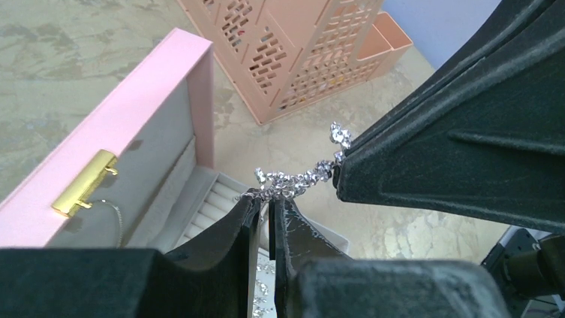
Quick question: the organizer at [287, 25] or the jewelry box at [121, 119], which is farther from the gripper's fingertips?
The organizer.
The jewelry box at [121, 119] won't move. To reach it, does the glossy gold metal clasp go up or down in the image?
Up.
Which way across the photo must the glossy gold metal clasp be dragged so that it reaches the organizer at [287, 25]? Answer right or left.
Right.
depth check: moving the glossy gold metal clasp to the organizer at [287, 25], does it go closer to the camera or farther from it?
Farther.
